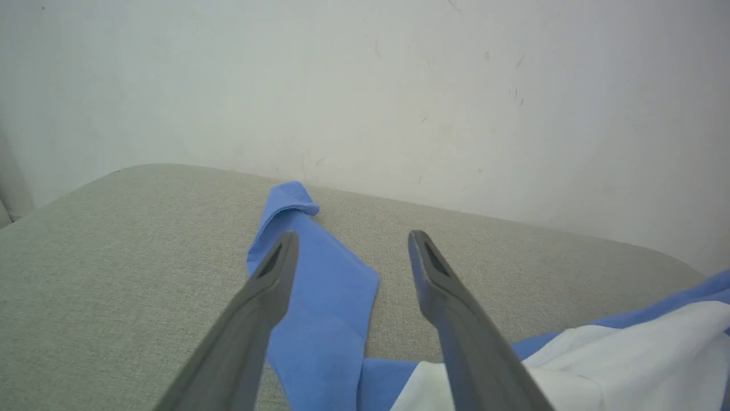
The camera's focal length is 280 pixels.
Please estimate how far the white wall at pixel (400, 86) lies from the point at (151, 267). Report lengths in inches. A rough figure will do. 19in
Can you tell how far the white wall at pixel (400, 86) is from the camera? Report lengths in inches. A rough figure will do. 22in
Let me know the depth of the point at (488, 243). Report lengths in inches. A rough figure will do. 15in
